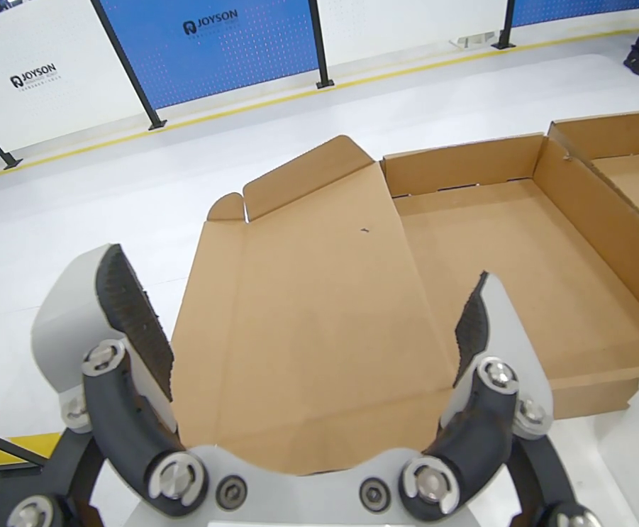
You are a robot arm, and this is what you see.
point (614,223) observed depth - 1.1 feet
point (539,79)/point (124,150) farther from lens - Point (124,150)
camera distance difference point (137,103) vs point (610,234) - 7.6 feet
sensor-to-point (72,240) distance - 5.8 feet
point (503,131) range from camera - 5.9 feet
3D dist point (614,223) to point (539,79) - 7.9 feet
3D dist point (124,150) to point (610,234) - 9.6 feet
